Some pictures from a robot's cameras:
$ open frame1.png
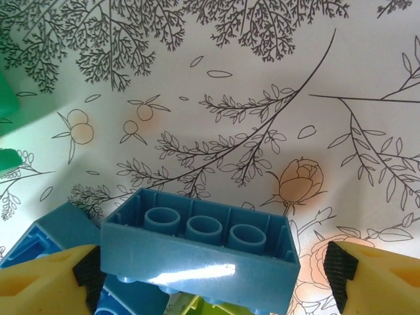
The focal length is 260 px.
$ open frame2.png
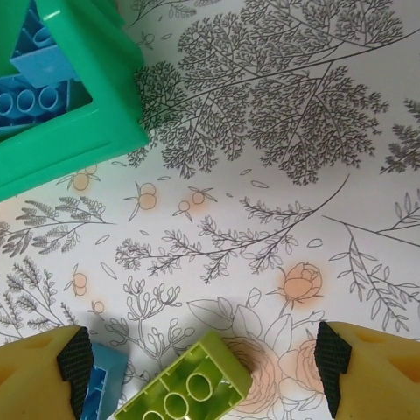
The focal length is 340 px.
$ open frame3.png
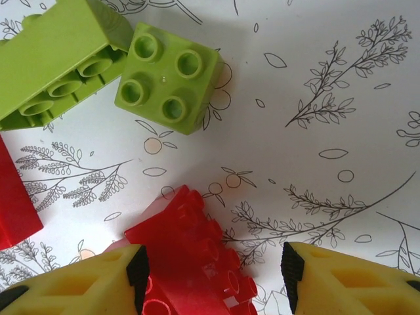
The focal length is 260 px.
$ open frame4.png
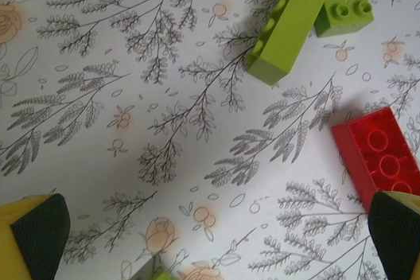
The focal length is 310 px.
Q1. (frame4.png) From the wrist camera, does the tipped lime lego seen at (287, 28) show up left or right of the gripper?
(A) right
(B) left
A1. (A) right

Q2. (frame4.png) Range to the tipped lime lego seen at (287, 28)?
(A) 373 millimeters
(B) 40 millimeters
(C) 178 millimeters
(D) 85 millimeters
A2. (C) 178 millimeters

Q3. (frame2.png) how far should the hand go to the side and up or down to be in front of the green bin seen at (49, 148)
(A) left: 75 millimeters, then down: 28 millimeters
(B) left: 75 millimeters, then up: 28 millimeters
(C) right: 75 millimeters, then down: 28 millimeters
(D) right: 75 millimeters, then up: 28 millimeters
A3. (B) left: 75 millimeters, then up: 28 millimeters

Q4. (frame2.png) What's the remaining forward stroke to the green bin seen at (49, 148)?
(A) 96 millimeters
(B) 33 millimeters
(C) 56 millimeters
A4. (A) 96 millimeters

